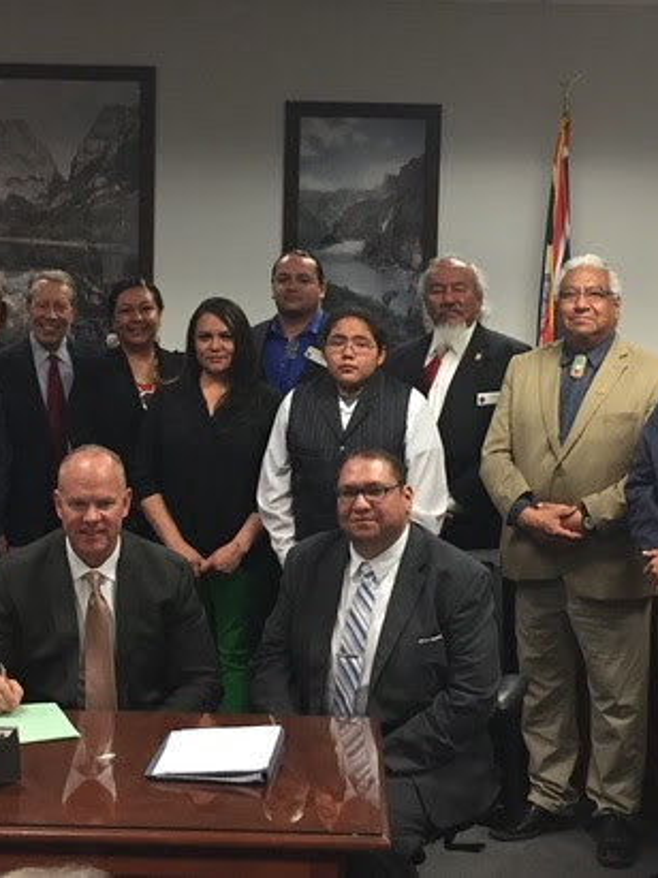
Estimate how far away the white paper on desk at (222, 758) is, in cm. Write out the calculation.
Opposite edges: (154, 755), (279, 754)
Real span ≈ 23.4 cm
Span in pixels = √((279 − 154)² + (755 − 754)²) = 125 px
Focal length ≈ 1260 px
Distance = focal length × real span ÷ span in pixels = 1260 × 23.4 ÷ 125 = 235.9 cm
